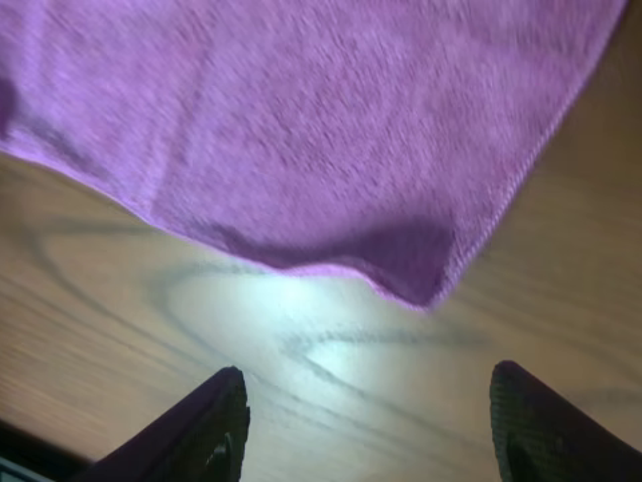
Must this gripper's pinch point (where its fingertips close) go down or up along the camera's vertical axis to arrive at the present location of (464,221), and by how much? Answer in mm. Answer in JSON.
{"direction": "up", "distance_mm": 44}

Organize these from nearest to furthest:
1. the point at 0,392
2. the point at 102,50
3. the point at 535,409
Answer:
the point at 535,409 → the point at 102,50 → the point at 0,392

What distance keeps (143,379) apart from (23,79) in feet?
0.646

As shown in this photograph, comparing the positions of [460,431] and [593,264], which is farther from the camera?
[460,431]

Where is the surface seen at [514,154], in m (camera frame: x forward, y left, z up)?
(0.191, -0.089, 0.040)

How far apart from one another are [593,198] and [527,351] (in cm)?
8.3

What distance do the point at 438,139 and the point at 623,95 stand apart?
8.0cm

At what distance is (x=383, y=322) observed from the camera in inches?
9.32

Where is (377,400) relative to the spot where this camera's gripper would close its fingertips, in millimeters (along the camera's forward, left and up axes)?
(156, -25, -59)

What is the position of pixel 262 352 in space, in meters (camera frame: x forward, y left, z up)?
(0.267, 0.034, -0.068)

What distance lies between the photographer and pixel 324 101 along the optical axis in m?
0.214

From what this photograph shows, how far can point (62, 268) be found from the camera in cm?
29.8

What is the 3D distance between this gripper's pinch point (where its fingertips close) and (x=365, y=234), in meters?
0.136

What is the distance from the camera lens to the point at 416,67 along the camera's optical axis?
196 mm

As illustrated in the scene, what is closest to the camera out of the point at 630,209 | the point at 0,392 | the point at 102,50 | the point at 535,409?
the point at 535,409

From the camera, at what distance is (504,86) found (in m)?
0.186

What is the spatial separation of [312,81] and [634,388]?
222 millimetres

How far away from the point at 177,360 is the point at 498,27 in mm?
263

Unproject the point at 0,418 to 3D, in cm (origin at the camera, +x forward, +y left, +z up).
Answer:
(36.0, 24.8, -13.8)

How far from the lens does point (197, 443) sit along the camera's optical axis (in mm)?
72

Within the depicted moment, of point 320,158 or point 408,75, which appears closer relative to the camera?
point 408,75

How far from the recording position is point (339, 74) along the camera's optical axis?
0.208m

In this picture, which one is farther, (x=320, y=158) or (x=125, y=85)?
(x=125, y=85)

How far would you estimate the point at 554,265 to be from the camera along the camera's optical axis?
0.200 meters

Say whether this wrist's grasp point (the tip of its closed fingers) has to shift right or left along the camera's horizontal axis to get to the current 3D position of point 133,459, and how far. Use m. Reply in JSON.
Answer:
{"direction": "left", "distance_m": 0.034}

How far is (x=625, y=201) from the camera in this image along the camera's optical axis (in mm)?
183

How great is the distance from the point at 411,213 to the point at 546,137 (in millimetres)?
71
